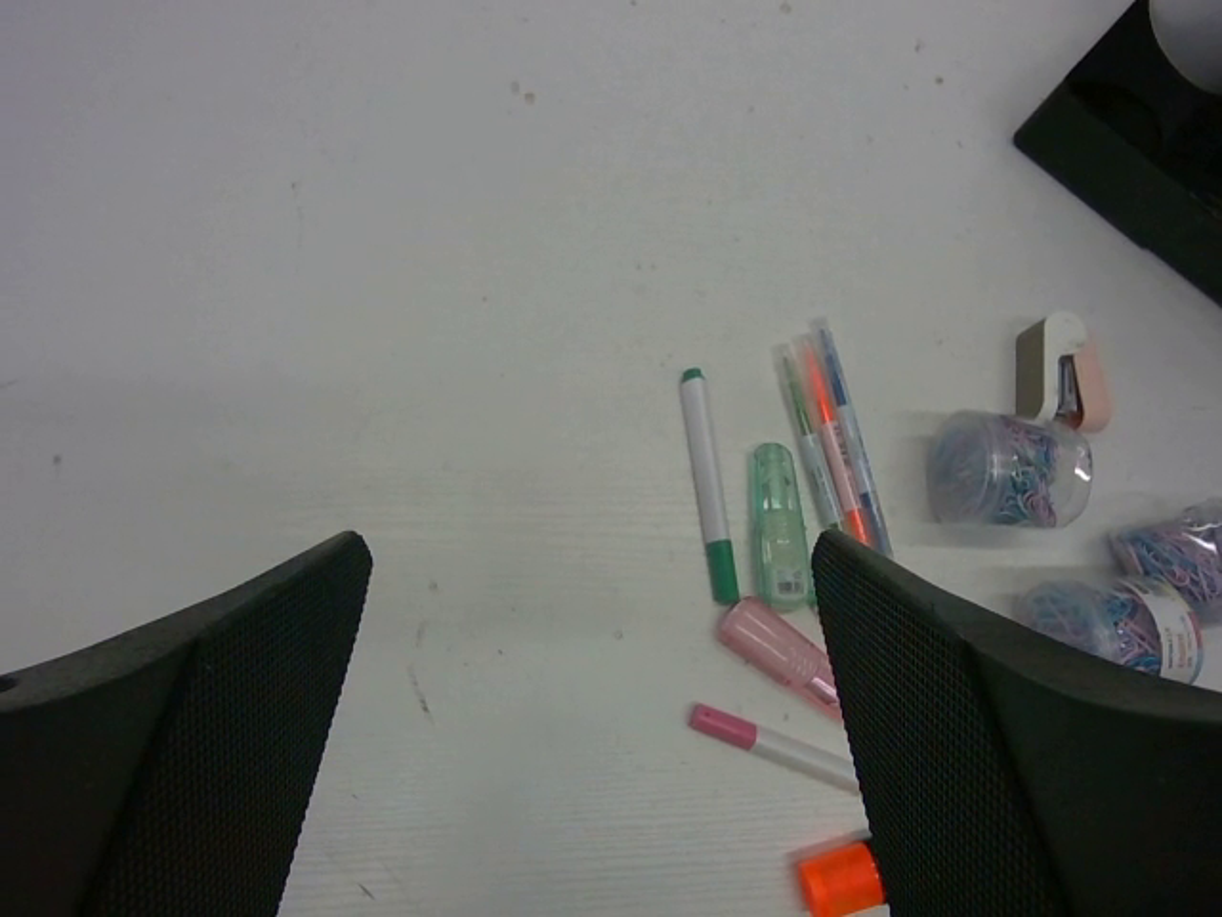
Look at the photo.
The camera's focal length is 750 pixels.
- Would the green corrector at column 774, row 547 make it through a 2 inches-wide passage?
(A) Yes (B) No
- (A) Yes
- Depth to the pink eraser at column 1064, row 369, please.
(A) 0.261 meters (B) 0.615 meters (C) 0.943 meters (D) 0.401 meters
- (D) 0.401 meters
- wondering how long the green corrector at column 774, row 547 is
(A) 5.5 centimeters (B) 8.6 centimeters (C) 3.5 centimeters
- (B) 8.6 centimeters
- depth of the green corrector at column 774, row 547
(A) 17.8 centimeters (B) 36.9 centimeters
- (B) 36.9 centimeters
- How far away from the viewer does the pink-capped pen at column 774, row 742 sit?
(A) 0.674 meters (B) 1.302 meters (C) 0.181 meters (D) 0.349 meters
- (D) 0.349 meters
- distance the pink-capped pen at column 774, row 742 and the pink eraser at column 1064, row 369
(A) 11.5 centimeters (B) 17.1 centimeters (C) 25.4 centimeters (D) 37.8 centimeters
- (C) 25.4 centimeters
